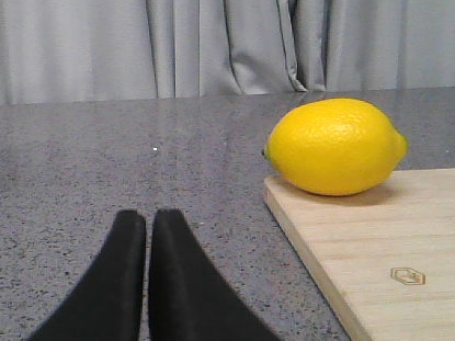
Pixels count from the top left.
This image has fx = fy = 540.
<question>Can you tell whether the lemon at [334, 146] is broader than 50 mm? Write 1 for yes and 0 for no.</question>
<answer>1</answer>
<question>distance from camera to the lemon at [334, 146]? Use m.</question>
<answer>Roughly 0.351 m</answer>
